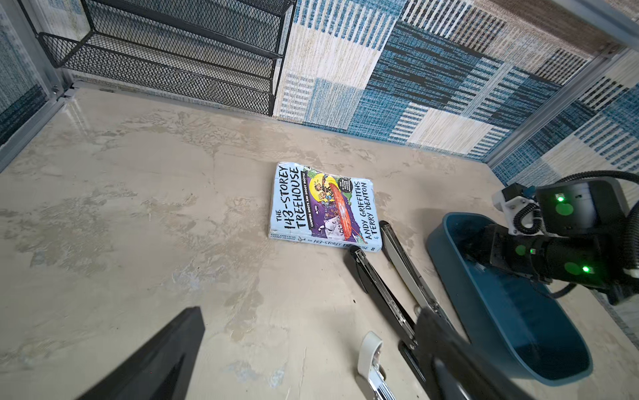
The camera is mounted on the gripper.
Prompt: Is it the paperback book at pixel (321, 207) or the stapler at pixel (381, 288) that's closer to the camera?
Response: stapler

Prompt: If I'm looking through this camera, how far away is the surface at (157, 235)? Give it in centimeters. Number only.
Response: 30.8

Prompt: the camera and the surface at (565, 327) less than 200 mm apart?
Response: no

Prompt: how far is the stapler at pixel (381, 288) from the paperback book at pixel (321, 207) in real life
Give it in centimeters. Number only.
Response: 15.0

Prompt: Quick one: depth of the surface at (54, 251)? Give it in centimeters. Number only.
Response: 26.2

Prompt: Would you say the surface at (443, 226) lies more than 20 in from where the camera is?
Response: no

